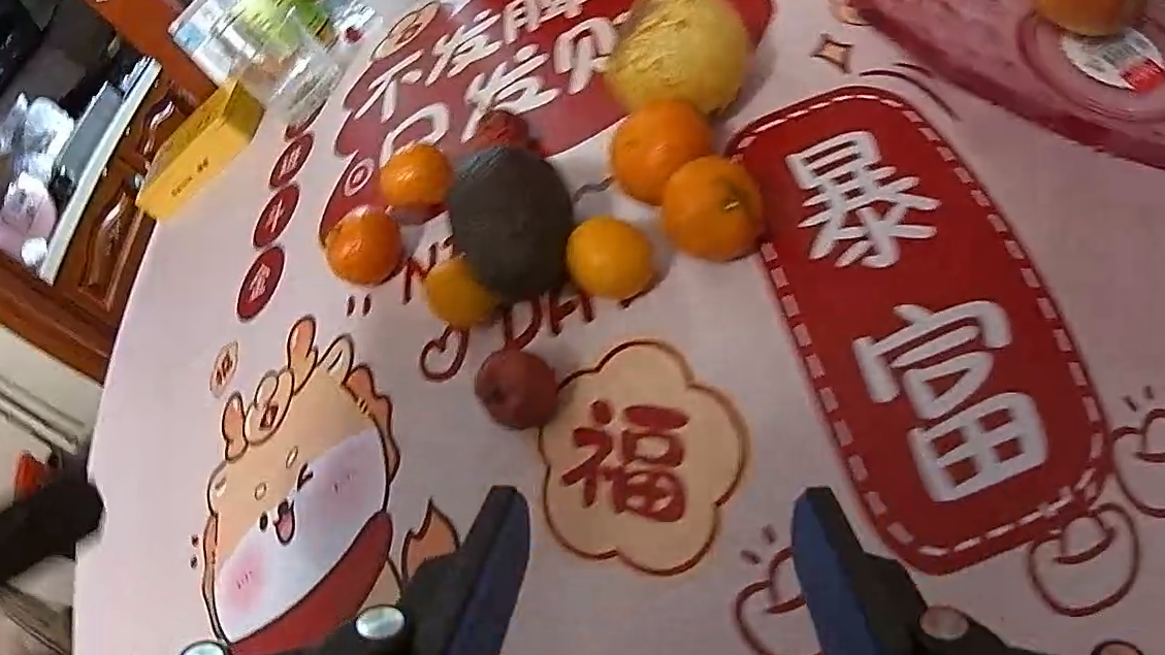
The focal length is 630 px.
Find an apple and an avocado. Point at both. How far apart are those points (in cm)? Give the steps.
Apple: pixel (516, 388), depth ≈ 23.0 cm
Avocado: pixel (511, 201), depth ≈ 24.7 cm
Offset across the image ≈ 7.4 cm
Depth offset = 24.7 - 23.0 = 1.7 cm
Total distance = √(offset across the image² + depth offset²) = √(7.4² + 1.7²) = 7.6 cm
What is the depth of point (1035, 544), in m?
0.163
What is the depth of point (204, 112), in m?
0.535
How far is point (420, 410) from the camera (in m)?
0.275
